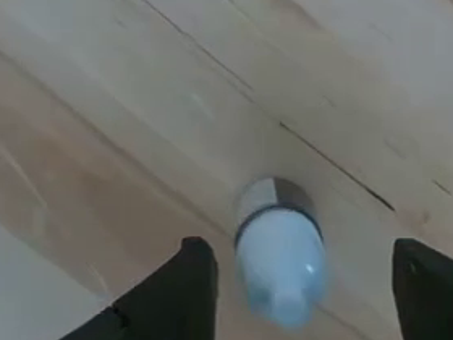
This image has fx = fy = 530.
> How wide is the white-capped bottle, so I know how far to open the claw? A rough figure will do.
2 centimetres
